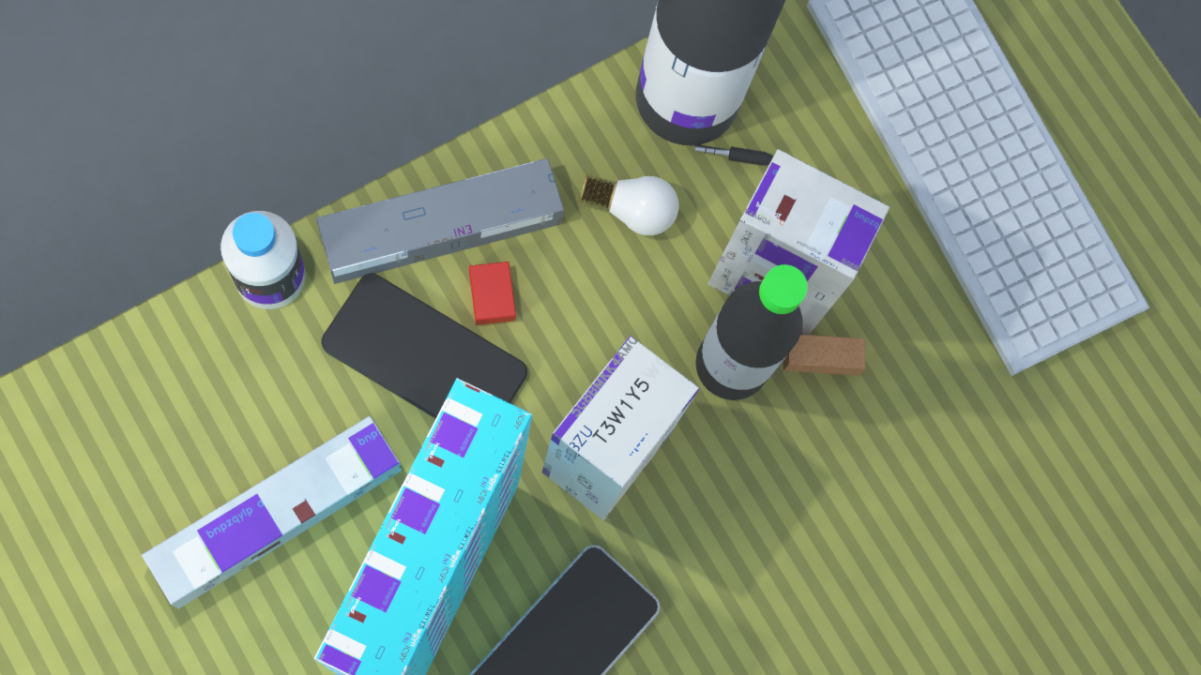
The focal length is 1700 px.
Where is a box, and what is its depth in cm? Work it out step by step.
Position in the image: (271, 513)
Edges: (158, 582), (387, 443)
Size in pixels = sqrt((387 - 158)^2 + (582 - 443)^2) = 268 px
Real size ≈ 19.6 cm
Distance from the camera = focal length * real size / size in pixels = 1700 * 19.6 / 268 = 124.3 cm
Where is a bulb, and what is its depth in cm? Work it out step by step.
Position in the image: (635, 202)
Edges: (579, 202), (677, 206)
Size in pixels = sqrt((677 - 579)^2 + (206 - 202)^2) = 98 px
Real size ≈ 8.1 cm
Distance from the camera = focal length * real size / size in pixels = 1700 * 8.1 / 98 = 140.5 cm
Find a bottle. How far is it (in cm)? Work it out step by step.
Position in the image: (264, 260)
Edges: (229, 271), (298, 248)
Size in pixels = sqrt((298 - 229)^2 + (271 - 248)^2) = 73 px
Real size ≈ 5.3 cm
Distance from the camera = focal length * real size / size in pixels = 1700 * 5.3 / 73 = 123.4 cm
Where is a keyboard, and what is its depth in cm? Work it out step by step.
Position in the image: (982, 172)
Edges: (910, 192), (1041, 120)
Size in pixels = sqrt((1041 - 910)^2 + (192 - 120)^2) = 149 px
Real size ≈ 13.2 cm
Distance from the camera = focal length * real size / size in pixels = 1700 * 13.2 / 149 = 150.6 cm
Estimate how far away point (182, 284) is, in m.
1.347
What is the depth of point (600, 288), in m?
1.374
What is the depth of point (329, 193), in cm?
210.3
